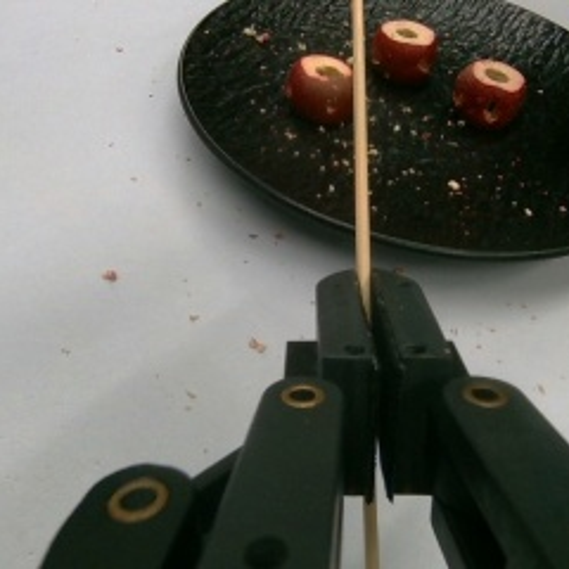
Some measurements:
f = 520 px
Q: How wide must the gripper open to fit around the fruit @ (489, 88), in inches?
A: It's about 1.1 in across.
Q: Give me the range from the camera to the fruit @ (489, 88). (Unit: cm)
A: Around 21.3 cm.
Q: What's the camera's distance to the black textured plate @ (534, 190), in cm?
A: The depth is 19.9 cm.
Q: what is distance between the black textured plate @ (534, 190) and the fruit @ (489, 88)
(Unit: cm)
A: My estimate is 4.9 cm.
